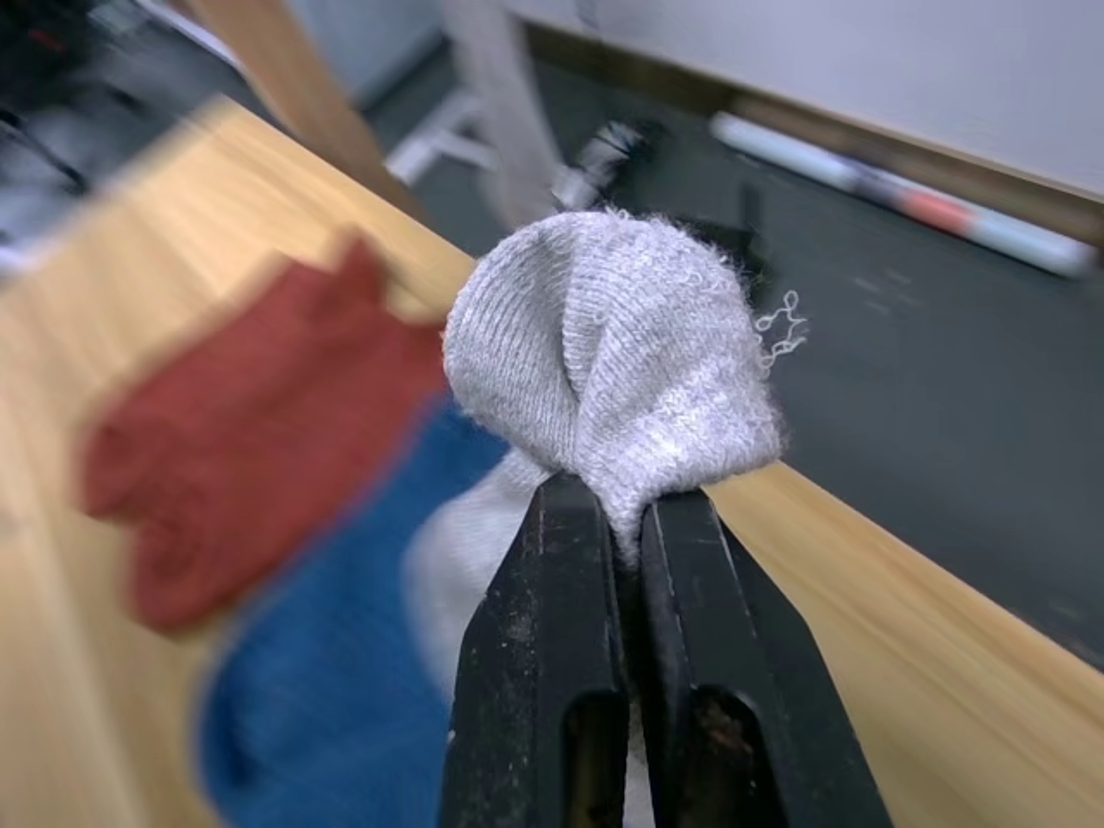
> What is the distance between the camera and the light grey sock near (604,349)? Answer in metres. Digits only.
0.089
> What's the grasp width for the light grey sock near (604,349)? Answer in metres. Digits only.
0.044
